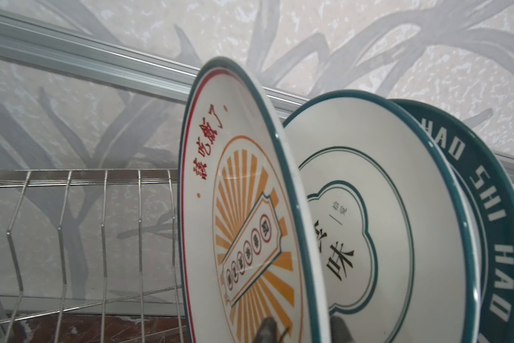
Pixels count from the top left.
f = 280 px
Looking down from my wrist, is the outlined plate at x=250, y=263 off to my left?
Yes

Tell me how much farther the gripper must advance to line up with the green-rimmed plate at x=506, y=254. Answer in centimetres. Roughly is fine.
5

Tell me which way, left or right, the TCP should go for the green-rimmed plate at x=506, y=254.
right

